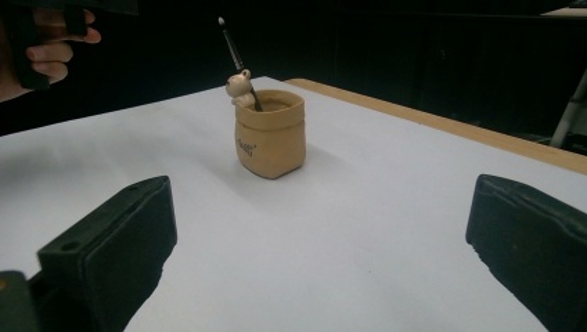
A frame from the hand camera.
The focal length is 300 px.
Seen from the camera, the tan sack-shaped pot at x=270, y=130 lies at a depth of 0.30 metres.
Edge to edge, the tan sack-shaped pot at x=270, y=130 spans 0.07 metres.
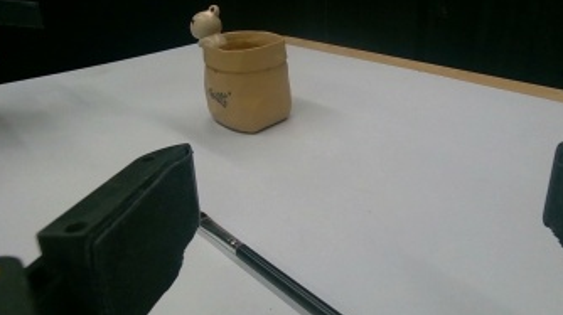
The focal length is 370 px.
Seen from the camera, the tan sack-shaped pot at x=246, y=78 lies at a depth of 0.31 metres.
